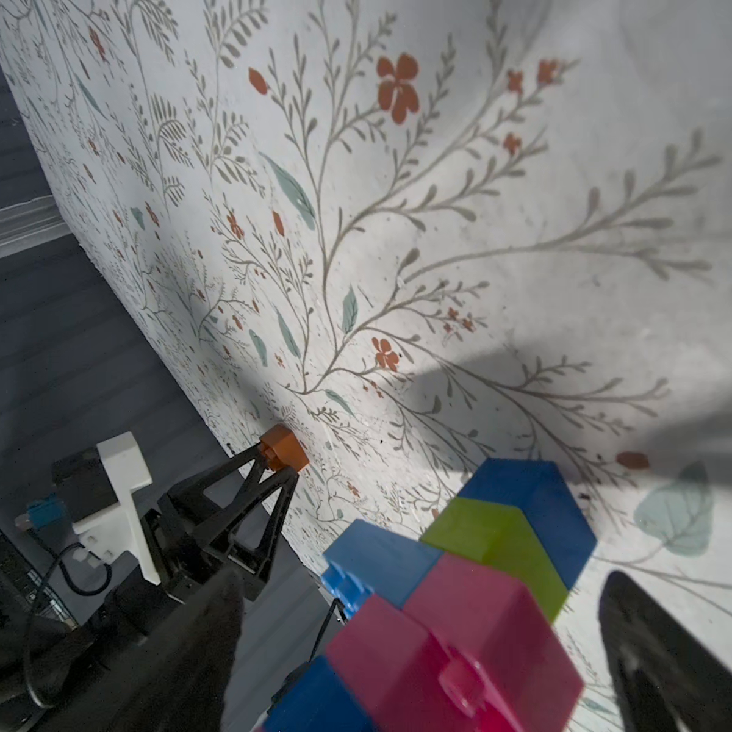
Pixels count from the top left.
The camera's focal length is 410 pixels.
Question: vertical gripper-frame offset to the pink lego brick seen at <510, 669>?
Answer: down 0.7cm

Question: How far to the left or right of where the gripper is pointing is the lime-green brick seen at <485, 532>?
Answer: right 1.6cm

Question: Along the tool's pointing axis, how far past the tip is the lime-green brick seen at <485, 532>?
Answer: 2.2cm

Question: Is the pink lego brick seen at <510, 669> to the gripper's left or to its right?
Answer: right

